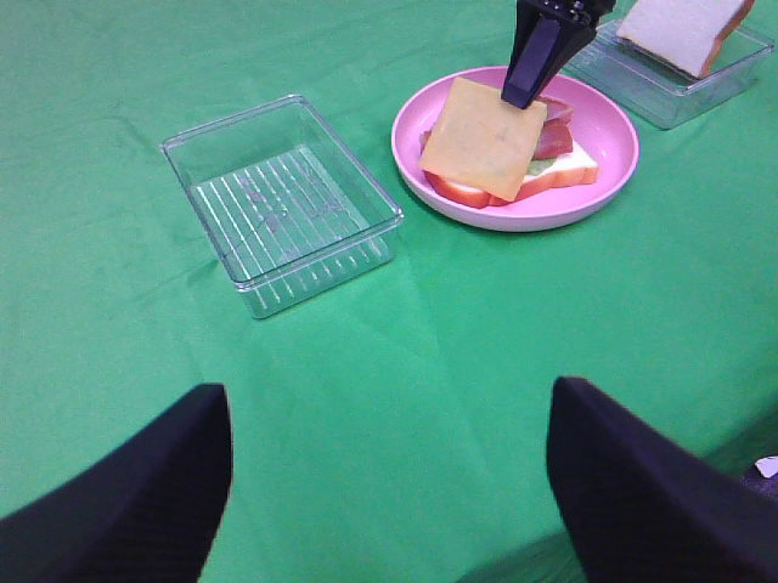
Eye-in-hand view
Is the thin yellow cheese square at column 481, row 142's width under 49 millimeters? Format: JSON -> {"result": false}
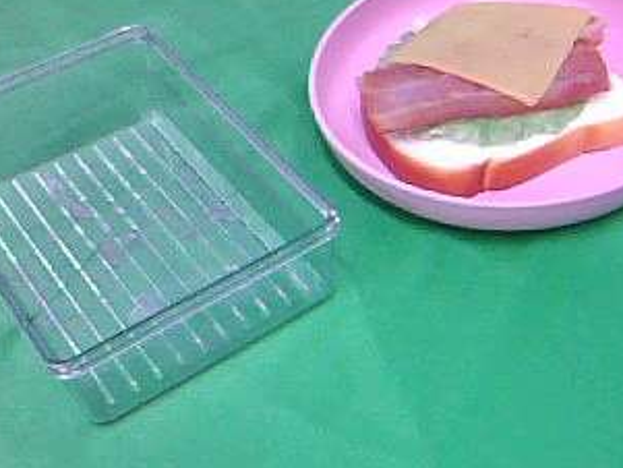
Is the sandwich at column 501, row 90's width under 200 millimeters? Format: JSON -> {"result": true}
